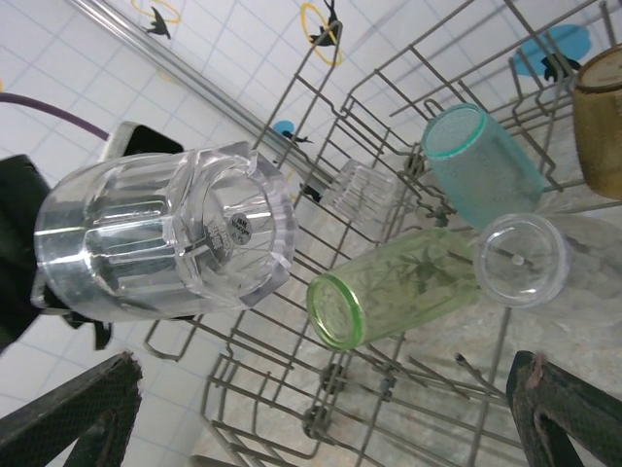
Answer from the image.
how much the gripper must go left-right, up-down and front-back for touching the small shiny sticker at (240, 229), in m?
0.032 left, 0.009 up, 0.065 forward
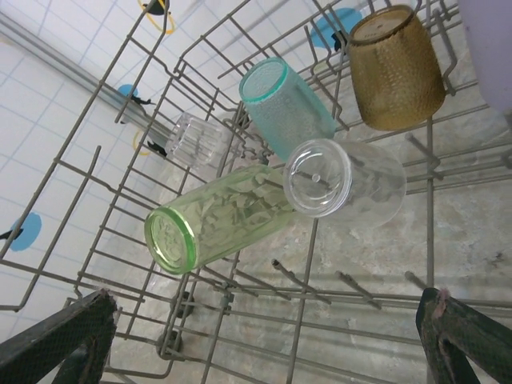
how much the gripper must go left-right, up-down and front-back for touching the amber cup at (397, 80), in m?
0.108 right, 0.044 up, 0.198 forward
